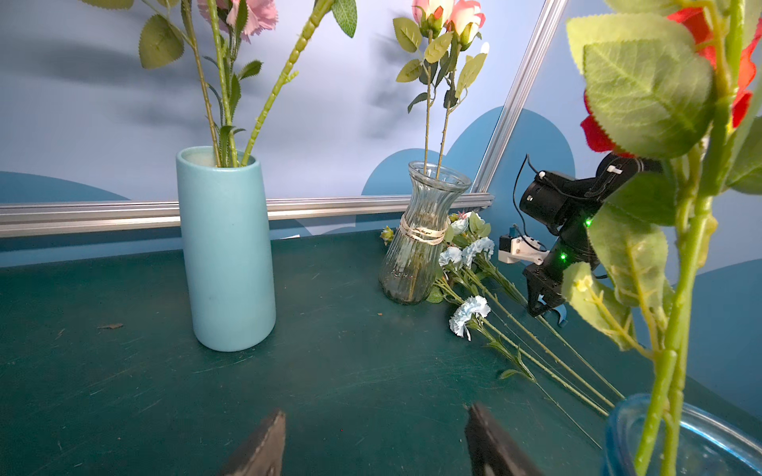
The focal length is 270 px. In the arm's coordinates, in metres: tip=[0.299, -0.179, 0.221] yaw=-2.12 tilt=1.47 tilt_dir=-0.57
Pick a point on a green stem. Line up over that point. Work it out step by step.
Green stem: at (310, 25)
Spot straight below the gripper: below the picture
Error right in the picture ≈ -0.069 m
Error up in the picture ≈ 0.178 m
Picture right, in the arm's axes = (cos(yaw), sin(yaw)) = (cos(-2.12), sin(-2.12)) = (-0.522, -0.853)
Picture up, in the arm's axes = (-sin(yaw), cos(yaw)) = (0.853, -0.522)
Move = error right × picture right + error up × picture up = -0.069 × (-0.522, -0.853) + 0.178 × (0.853, -0.522) = (0.188, -0.034) m
Target = tip + move = (0.299, -0.179) + (0.188, -0.034) = (0.487, -0.213) m
Distance to move = √(0.188² + (-0.034)²) = 0.191 m
Already lined up (within 0.02 m)? 0.191 ≥ 0.02, so no
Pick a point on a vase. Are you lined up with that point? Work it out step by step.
Vase: at (223, 205)
Spot straight below the gripper: below the picture
Error right in the picture ≈ -0.134 m
Error up in the picture ≈ 0.171 m
Picture right, in the arm's axes = (cos(yaw), sin(yaw)) = (cos(-2.12), sin(-2.12)) = (-0.522, -0.853)
Picture up, in the arm's axes = (-sin(yaw), cos(yaw)) = (0.853, -0.522)
Move = error right × picture right + error up × picture up = -0.134 × (-0.522, -0.853) + 0.171 × (0.853, -0.522) = (0.216, 0.025) m
Target = tip + move = (0.299, -0.179) + (0.216, 0.025) = (0.515, -0.154) m
Distance to move = √(0.216² + 0.025²) = 0.217 m
Lined up (within 0.02 m)? 0.217 ≥ 0.02, so no
